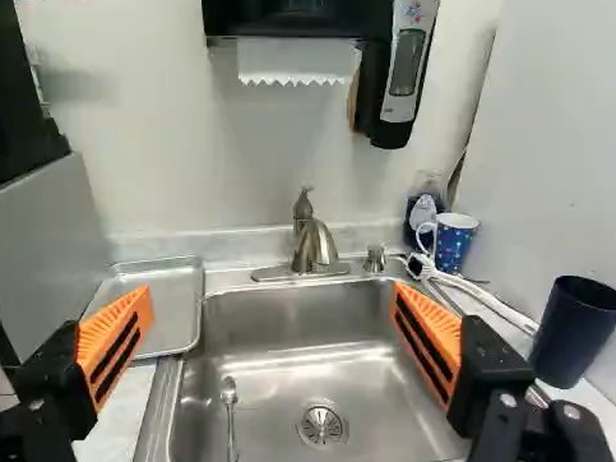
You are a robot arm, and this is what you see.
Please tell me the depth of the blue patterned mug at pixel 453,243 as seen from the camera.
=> ~72.4 cm.
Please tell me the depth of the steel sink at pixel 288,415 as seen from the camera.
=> ~67.0 cm.
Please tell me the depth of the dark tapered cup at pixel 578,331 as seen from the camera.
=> ~43.6 cm.
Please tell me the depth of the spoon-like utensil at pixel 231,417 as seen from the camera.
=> ~65.5 cm.
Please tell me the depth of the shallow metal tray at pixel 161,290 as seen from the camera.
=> ~72.3 cm.
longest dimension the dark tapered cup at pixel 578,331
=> ~18.2 cm.
